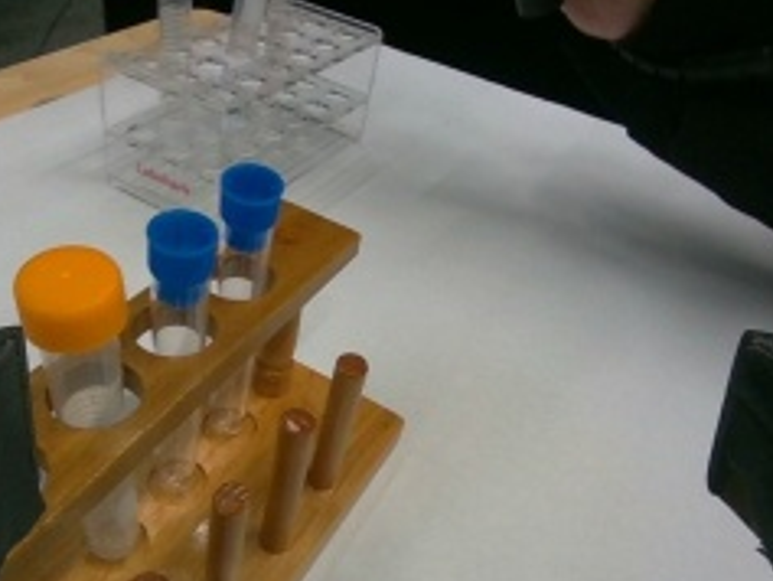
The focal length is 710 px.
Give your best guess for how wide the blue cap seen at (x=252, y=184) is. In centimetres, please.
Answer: 1.4
